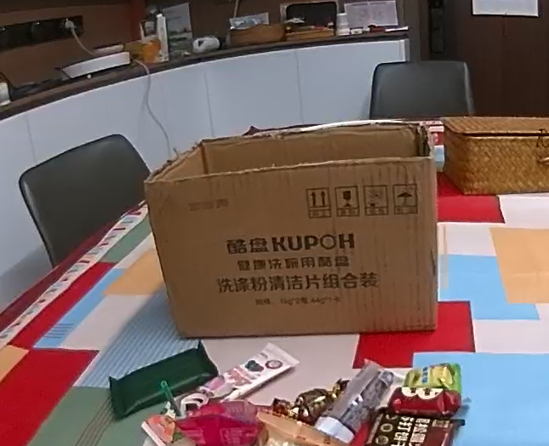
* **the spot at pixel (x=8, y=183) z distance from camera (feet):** 4.1
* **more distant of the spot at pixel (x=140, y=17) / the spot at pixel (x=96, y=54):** spot at pixel (x=140, y=17)
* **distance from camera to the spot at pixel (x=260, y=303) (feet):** 1.4
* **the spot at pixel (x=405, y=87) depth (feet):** 6.2
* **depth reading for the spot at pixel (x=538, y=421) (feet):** 1.0
